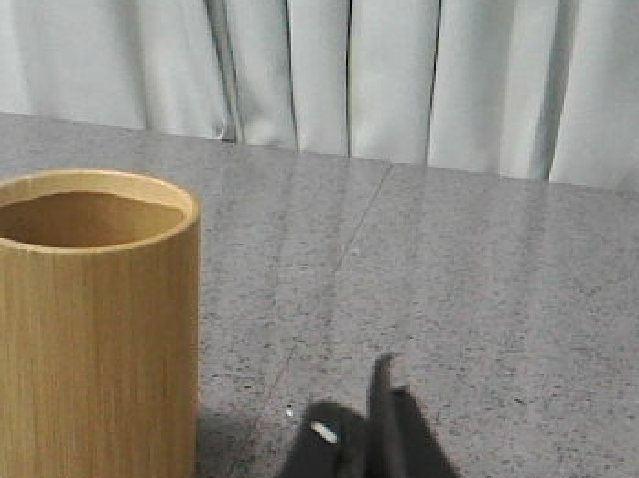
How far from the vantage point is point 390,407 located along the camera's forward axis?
0.11 metres

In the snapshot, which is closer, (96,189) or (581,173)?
(96,189)

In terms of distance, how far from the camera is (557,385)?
1.560 ft

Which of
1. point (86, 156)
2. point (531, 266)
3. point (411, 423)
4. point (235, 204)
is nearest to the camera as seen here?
point (411, 423)

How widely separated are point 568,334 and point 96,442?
30.5 cm

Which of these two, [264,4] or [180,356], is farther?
[264,4]

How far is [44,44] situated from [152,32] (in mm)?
103

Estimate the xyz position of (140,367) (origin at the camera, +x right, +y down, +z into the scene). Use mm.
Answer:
(-62, 44, 317)

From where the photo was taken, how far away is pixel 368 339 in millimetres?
509

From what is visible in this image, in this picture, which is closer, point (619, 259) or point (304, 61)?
point (619, 259)

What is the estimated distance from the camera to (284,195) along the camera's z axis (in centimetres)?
71.5

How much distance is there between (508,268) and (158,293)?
13.77 inches

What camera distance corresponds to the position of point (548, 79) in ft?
2.47

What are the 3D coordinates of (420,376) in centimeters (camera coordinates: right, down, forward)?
(5.3, 7.3, 47.7)

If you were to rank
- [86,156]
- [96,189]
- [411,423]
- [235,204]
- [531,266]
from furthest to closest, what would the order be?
1. [86,156]
2. [235,204]
3. [531,266]
4. [96,189]
5. [411,423]

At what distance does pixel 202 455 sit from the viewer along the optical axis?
40.8cm

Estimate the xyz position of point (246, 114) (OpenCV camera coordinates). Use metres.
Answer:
(-0.067, -0.114, 0.824)

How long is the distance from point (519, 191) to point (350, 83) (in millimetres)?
177

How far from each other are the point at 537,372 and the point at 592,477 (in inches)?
3.42

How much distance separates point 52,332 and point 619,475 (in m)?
0.26

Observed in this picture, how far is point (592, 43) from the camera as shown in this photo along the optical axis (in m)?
0.73

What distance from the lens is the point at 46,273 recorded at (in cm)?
29.5

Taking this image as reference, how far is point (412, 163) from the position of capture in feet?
2.64
